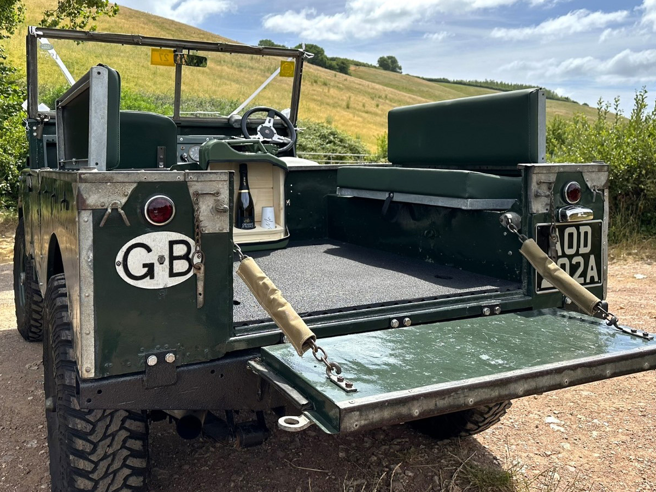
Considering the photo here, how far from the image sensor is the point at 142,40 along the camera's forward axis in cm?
442

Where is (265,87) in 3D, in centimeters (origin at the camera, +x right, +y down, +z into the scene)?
(-48, -122, 512)

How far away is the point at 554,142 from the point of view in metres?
12.5

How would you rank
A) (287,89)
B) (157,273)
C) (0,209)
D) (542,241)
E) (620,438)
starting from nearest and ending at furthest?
(157,273)
(542,241)
(620,438)
(287,89)
(0,209)

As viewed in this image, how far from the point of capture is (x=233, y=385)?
216 centimetres

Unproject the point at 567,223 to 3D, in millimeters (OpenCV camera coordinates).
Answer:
(998, -95, 2818)

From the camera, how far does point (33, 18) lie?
14.9 meters

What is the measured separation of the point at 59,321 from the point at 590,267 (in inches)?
84.8

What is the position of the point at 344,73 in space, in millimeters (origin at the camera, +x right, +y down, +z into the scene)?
(1110, -12031, 46573)

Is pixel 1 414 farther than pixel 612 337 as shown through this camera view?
Yes

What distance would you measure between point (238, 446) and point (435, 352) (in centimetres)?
80

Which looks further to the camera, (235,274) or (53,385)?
(235,274)

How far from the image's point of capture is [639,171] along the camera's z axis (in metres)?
9.05

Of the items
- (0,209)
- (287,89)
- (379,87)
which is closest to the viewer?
(287,89)

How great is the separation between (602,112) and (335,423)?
9.49m

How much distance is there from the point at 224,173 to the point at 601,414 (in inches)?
103

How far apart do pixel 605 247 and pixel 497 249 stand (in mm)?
454

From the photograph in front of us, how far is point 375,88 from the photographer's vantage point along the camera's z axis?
46.9 m

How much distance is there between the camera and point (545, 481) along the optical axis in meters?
2.88

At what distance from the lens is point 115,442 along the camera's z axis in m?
2.13

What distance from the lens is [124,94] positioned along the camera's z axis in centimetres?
459

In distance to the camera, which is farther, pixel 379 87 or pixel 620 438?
pixel 379 87

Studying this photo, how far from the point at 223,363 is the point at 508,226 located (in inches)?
53.2
